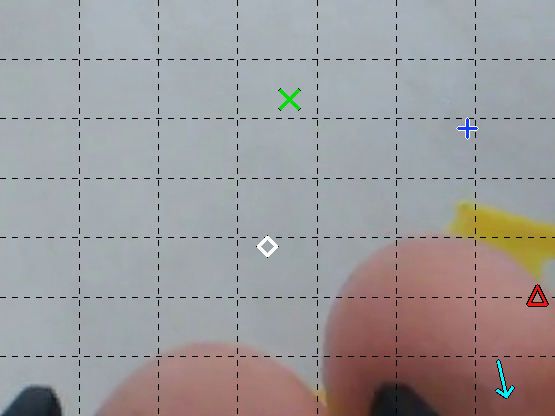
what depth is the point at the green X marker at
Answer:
About 291mm
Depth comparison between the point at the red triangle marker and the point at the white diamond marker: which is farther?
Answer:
The point at the white diamond marker
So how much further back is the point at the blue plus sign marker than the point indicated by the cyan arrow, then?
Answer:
About 129mm
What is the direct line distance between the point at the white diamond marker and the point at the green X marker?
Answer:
About 67mm
